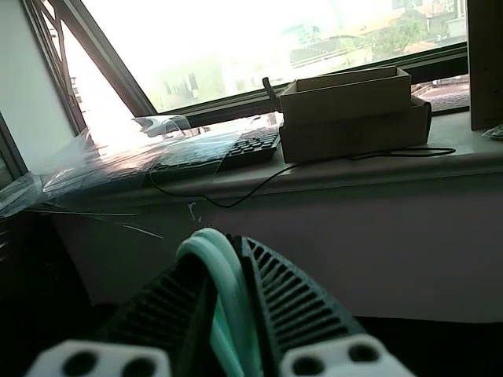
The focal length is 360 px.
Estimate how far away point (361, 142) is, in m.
0.436
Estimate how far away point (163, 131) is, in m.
0.714
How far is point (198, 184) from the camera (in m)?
0.514
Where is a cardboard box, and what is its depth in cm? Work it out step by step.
Position in the image: (335, 97)
Opposite edges: (280, 105), (410, 86)
Size in pixels = sqrt((410 - 280)^2 + (105 - 86)^2) = 131 px
Physical size: about 14.6 cm
Depth = focal length * physical size / size in pixels = 360 * 14.6 / 131 = 40.1 cm
